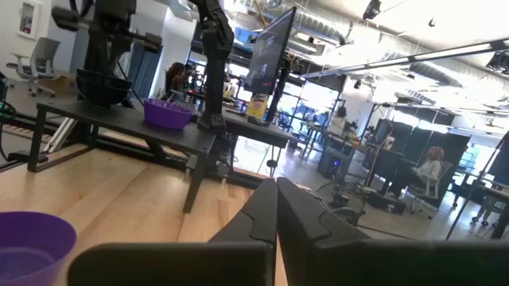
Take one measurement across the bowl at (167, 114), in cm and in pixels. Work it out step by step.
Actual span ≈ 10.2 cm
Edge pixels: (144, 108), (189, 120)
Apparent span = √((189 - 144)² + (120 - 108)²) = 47 px
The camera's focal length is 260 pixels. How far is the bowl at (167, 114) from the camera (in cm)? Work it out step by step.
Depth = focal length × actual span / apparent span = 260 × 10.2 / 47 = 56.4 cm
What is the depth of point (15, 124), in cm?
68.3
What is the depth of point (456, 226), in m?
3.38
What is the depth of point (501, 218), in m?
3.04
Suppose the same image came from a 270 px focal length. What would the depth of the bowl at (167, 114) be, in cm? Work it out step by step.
Depth = focal length × actual span / apparent span = 270 × 10.2 / 47 = 58.6 cm
